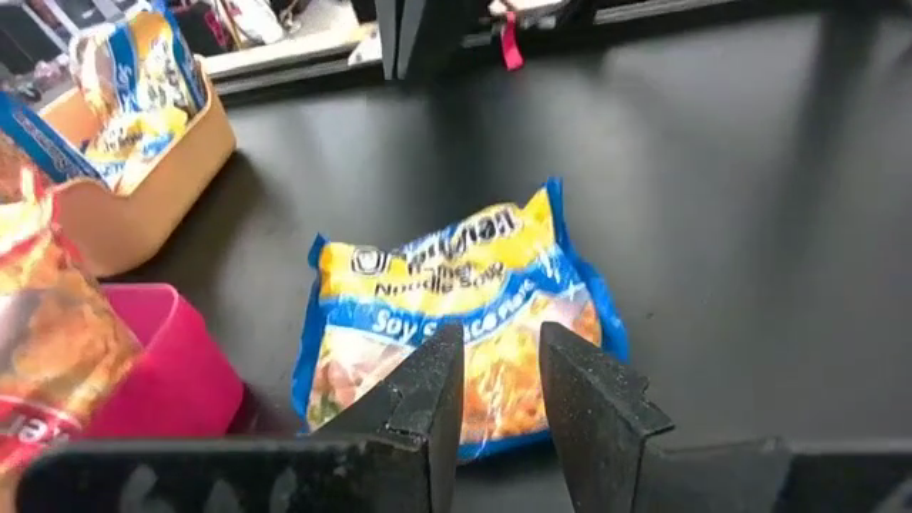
### Compared with the right side of the image, does the left side show more or less of the orange Maruchan noodle packet at column 67, row 342?
more

### If someone said the camera shows the orange Maruchan noodle packet at column 67, row 342 on the gripper's left, would you agree or disagree?
agree

